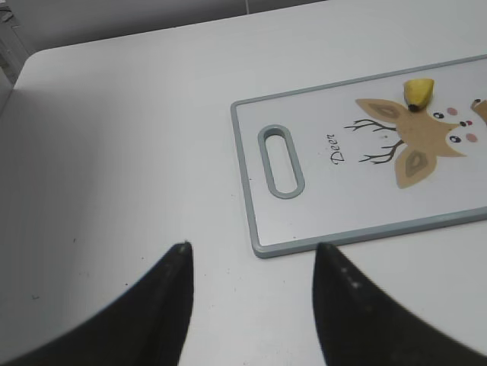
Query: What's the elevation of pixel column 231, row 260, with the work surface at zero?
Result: 0 mm
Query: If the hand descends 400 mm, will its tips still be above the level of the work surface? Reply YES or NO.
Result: NO
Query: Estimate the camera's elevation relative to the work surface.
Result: 329 mm
